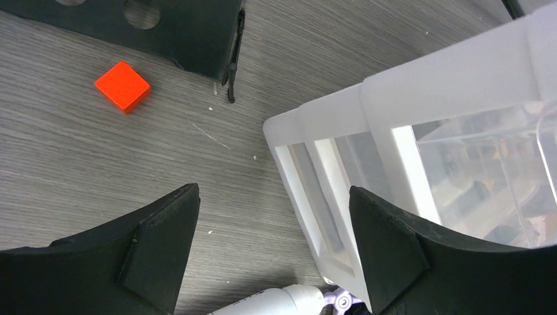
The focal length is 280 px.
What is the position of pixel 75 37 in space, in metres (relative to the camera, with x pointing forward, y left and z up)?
(0.198, 0.143, 0.086)

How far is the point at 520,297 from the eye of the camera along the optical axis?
0.159 ft

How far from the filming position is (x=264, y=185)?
0.826 feet

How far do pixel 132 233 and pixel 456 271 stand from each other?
0.084 metres

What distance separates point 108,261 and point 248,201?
177 millimetres

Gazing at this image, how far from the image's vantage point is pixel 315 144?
0.181 metres

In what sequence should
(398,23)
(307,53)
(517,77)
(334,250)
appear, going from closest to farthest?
(517,77) → (334,250) → (307,53) → (398,23)

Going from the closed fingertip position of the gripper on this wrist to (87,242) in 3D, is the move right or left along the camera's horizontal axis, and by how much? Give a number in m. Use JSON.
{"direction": "left", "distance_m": 0.047}

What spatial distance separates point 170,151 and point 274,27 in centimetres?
14.5

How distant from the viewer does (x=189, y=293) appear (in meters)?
0.224

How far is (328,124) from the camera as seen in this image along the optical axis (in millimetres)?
165

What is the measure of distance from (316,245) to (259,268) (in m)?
0.053

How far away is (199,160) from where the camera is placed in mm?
230

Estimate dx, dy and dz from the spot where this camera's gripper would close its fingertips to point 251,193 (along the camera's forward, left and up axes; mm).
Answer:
(97, 20, -12)

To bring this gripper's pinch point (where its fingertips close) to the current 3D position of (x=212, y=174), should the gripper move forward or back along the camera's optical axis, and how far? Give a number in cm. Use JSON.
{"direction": "forward", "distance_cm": 8.4}

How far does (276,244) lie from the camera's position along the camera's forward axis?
10.02 inches

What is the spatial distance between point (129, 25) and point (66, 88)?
64 mm

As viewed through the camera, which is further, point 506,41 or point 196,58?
point 196,58

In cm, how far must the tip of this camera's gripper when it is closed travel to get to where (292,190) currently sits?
8.6

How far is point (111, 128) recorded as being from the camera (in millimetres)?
205

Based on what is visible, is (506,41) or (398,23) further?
(398,23)

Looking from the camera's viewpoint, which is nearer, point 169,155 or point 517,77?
point 517,77

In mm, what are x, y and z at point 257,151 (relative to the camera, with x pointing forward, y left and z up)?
(250, 18, 7)

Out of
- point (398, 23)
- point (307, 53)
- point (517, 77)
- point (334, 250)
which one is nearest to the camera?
point (517, 77)

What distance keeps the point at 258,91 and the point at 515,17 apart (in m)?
0.425

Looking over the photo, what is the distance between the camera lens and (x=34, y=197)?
186 millimetres

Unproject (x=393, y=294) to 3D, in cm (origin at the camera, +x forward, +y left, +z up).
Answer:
(9.3, -3.8, -4.5)
